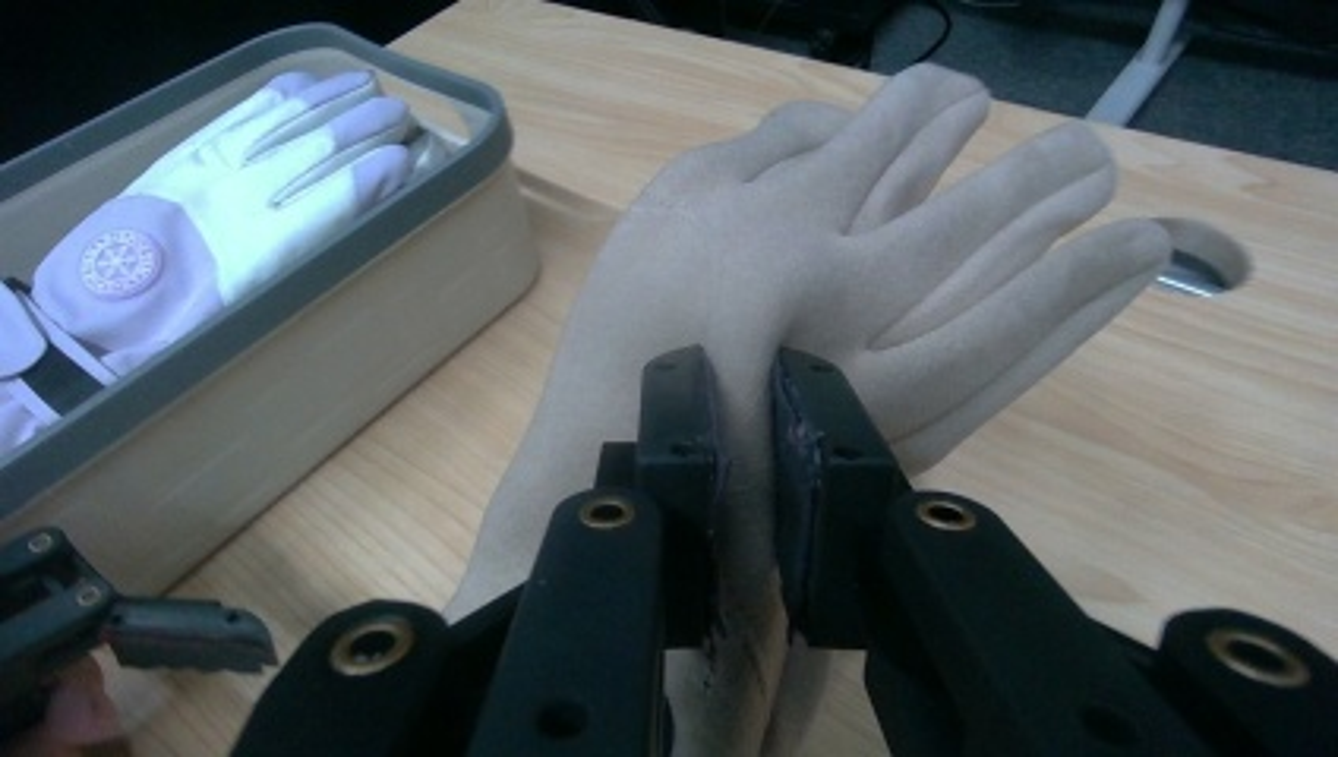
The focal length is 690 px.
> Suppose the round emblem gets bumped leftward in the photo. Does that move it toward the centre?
no
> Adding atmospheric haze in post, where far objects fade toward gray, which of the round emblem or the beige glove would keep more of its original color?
the beige glove
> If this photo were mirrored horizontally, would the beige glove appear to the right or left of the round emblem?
left
